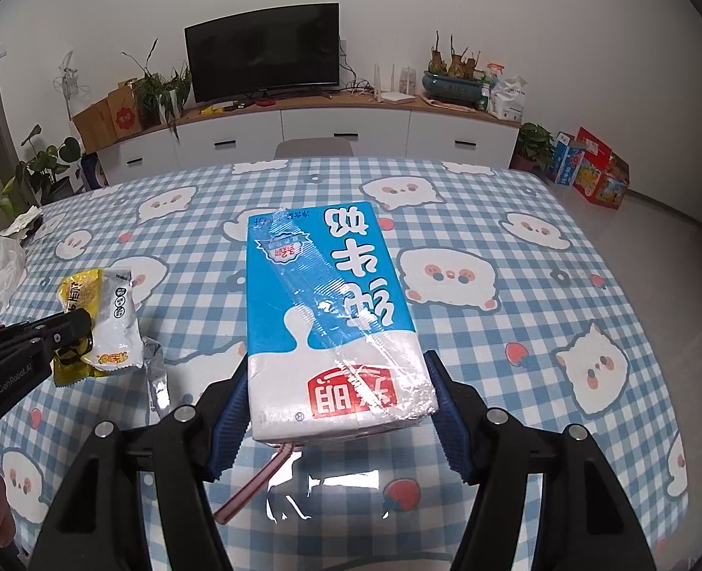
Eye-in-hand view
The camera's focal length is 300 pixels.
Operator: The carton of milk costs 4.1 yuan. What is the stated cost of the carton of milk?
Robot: 4.1 yuan
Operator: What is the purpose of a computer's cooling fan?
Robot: A cooling fan moves air through the computer to carry heat away from its components.
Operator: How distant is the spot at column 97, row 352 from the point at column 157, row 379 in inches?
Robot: 2.5 inches
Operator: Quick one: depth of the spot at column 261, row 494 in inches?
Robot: 5.8 inches
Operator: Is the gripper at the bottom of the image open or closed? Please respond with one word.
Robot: Open
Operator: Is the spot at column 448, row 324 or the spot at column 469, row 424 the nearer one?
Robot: The spot at column 469, row 424
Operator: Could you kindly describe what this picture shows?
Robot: A gripper is positioned around a blue and white milk carton above a table with a checkered cloth, with a television and plants on a cabinet in the background.
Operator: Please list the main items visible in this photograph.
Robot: Milk carton, snack wrapper, tablecloth, television, plants, cabinet
